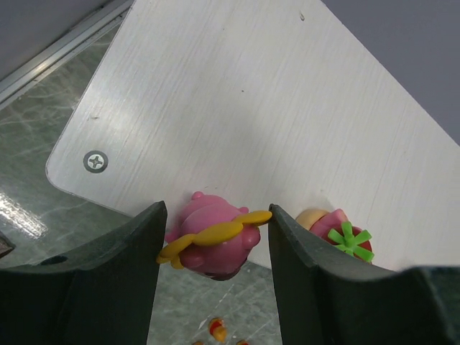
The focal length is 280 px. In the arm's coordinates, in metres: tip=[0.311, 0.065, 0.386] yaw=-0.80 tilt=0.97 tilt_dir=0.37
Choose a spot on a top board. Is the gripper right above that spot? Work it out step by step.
Top board: at (251, 107)
Where the gripper would land: (217, 207)
Gap right in the image ≈ 0.037 m
Gap up in the image ≈ 0.061 m
Image right, in the arm's axes = (cos(yaw), sin(yaw)) = (cos(-0.80), sin(-0.80)) = (0.697, -0.717)
Image up, in the arm's axes = (-sin(yaw), cos(yaw)) = (0.717, 0.697)
Move = gap right × image right + gap up × image up = 0.037 × (0.697, -0.717) + 0.061 × (0.717, 0.697) = (0.070, 0.016) m
Target = tip + move = (0.311, 0.065) + (0.070, 0.016) = (0.381, 0.081) m
Length of the move = √(0.070² + 0.016²) = 0.072 m
Lined up (within 0.02 m)? 0.072 ≥ 0.02, so no
